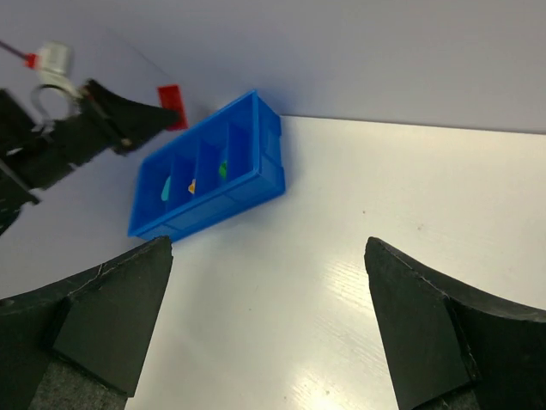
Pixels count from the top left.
From the lens, the spot at [382, 114] is about 50.2 centimetres away.
Of the spot at [278, 310] and the spot at [529, 207], the shallower in depth is the spot at [529, 207].
The 3D distance between the spot at [403, 21] and the spot at [382, 114] comes to 18.4 centimetres.
